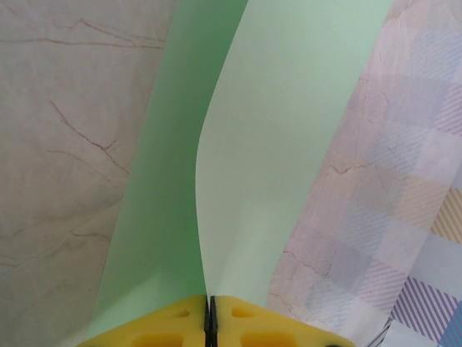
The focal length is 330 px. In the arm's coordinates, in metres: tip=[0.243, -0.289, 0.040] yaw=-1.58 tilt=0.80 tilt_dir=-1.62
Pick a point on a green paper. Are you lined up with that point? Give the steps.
Green paper: at (305, 39)
Where the gripper would land if it went straight down: (162, 275)
Error right in the image ≈ 0.064 m
Error up in the image ≈ 0.067 m
Image right, in the arm's axes = (cos(yaw), sin(yaw)) = (cos(-1.58), sin(-1.58)) = (-0.009, -1.000)
Image up, in the arm's axes = (-sin(yaw), cos(yaw)) = (1.000, -0.009)
Move = error right × image right + error up × image up = 0.064 × (-0.009, -1.000) + 0.067 × (1.000, -0.009) = (0.066, -0.065) m
Goal = tip + move = (0.243, -0.289) + (0.066, -0.065) = (0.309, -0.354) m
Distance to move = √(0.066² + (-0.065)²) = 0.093 m
Lined up (within 0.02 m)? 0.093 ≥ 0.02, so no
